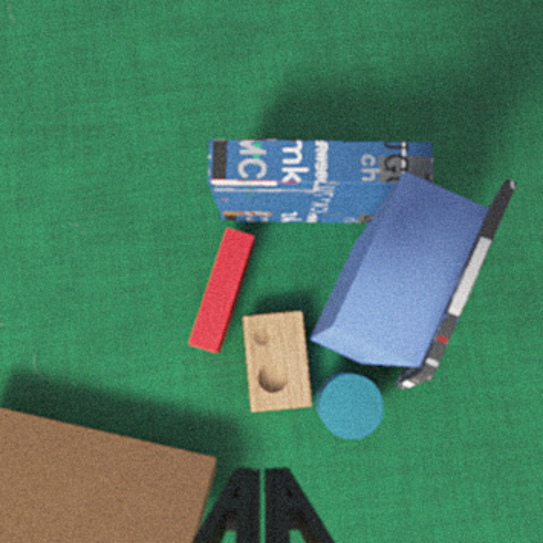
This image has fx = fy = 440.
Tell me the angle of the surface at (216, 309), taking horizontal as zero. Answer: 0°.
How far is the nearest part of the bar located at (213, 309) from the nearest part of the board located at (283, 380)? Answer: 0.4 inches.
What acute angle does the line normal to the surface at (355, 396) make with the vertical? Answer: 0°.
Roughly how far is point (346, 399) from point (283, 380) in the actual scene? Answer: 1.8 inches.
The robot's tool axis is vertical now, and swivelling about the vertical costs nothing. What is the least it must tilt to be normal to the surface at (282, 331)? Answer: 0°.
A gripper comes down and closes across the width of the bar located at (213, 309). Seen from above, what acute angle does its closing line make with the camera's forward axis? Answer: 73°.
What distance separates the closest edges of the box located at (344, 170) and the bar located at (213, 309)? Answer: 0.5 inches.
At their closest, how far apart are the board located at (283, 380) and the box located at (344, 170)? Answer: 2.7 inches.
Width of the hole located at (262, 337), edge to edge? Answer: 0.5 inches.
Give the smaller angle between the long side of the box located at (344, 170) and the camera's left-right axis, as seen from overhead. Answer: 1°.
